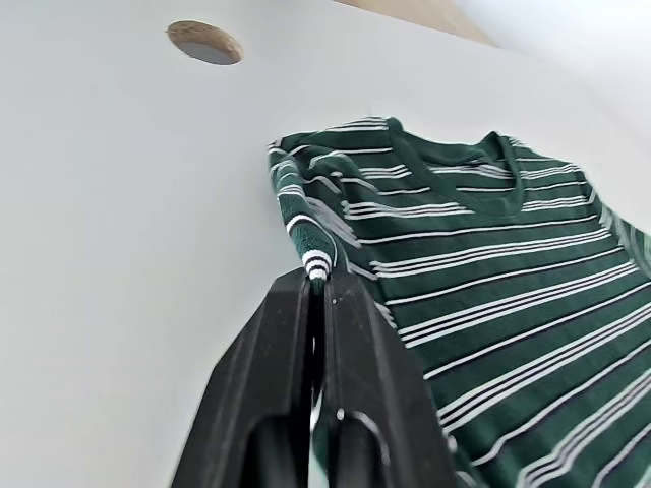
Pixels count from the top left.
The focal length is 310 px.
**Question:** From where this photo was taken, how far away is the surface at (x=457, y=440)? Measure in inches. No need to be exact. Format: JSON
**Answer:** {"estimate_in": 5}

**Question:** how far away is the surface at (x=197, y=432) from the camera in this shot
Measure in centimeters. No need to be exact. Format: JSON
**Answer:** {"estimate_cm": 5}

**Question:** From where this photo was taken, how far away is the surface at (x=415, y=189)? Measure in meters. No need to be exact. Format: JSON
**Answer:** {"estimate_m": 0.21}

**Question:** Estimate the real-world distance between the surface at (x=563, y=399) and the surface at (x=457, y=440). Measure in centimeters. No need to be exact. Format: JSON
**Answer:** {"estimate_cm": 9}

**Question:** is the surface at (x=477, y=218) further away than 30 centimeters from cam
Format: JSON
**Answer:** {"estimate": false}

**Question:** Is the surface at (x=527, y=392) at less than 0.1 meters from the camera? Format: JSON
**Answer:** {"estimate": false}

